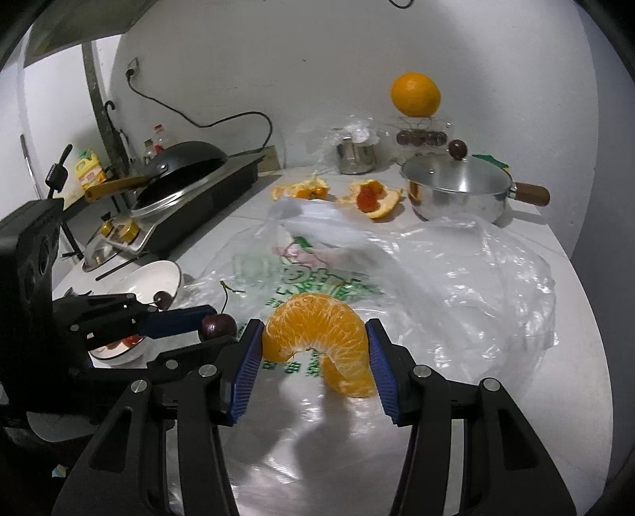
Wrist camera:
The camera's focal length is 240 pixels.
How far from the camera would you say the whole orange at (415, 95) is (cm)?
Answer:
Approx. 32.4 cm.
Which of the surface at (472, 276) and the steel pot at (456, 190) is at the greater distance from the camera?
Answer:
The steel pot at (456, 190).
Let me know the depth of the surface at (377, 197). (Unit: cm)
Answer:
Approx. 35.2 cm.
How far from the camera would you say the surface at (314, 107) is (cm)?
Answer:
Approx. 54.2 cm.
which is deeper the surface at (163, 110) or the surface at (312, 230)
Answer:
The surface at (163, 110).
